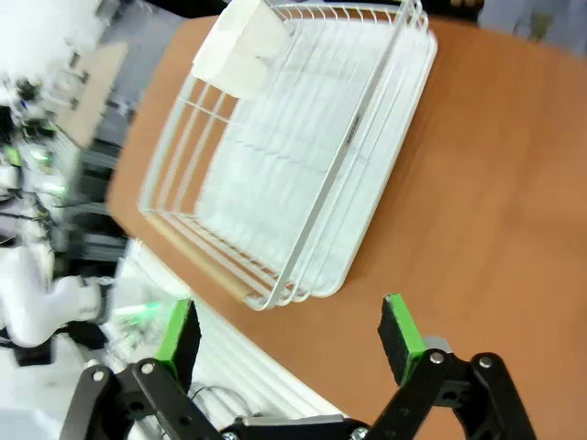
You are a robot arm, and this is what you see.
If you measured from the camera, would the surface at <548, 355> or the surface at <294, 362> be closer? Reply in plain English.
Checking the surface at <548, 355> against the surface at <294, 362>, the one with less depth is the surface at <548, 355>.
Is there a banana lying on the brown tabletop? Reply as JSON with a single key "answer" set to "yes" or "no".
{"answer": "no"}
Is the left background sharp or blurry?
Blurry
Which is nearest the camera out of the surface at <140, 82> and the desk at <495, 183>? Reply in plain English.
Of the surface at <140, 82> and the desk at <495, 183>, the camera is closer to the desk at <495, 183>.
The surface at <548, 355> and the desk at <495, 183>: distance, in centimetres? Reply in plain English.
A string stretched from the surface at <548, 355> to the desk at <495, 183> would measure 21.6 cm.
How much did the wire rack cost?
Can't tell from a photo
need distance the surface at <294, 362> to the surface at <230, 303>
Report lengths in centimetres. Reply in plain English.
The distance from the surface at <294, 362> to the surface at <230, 303> is 15.9 cm.
